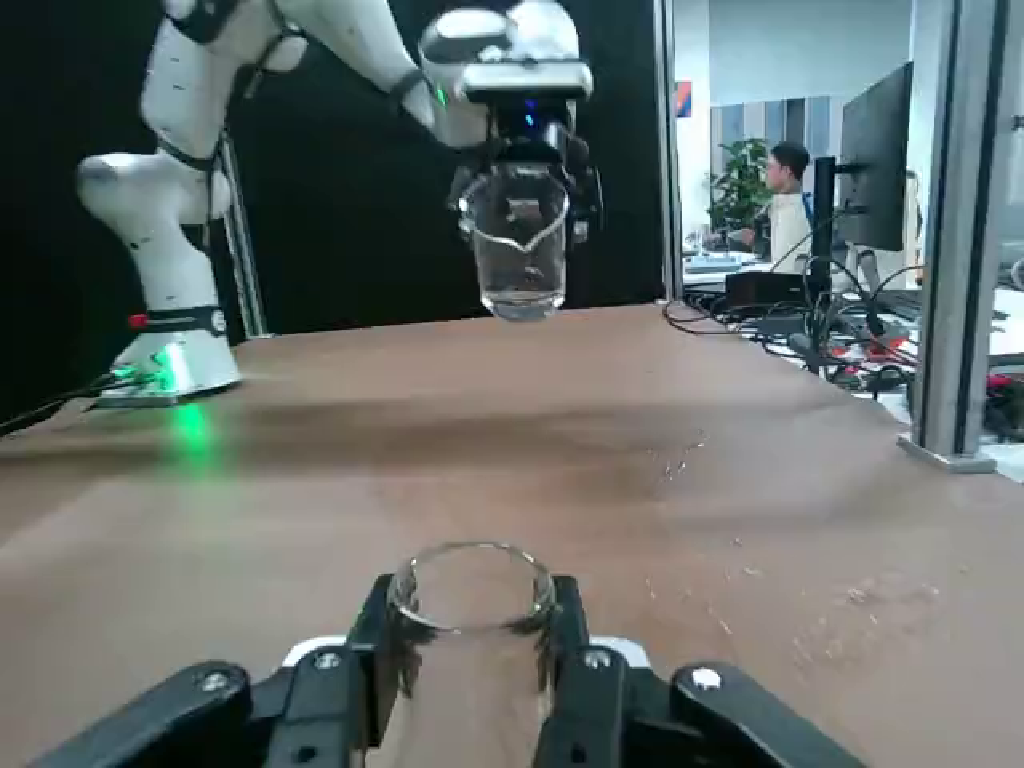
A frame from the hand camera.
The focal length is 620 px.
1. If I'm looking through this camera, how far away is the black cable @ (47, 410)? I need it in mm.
approx. 993mm
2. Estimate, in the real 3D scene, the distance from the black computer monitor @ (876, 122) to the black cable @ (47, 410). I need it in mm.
approx. 1576mm
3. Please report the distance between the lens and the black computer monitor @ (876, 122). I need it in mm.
approx. 1199mm
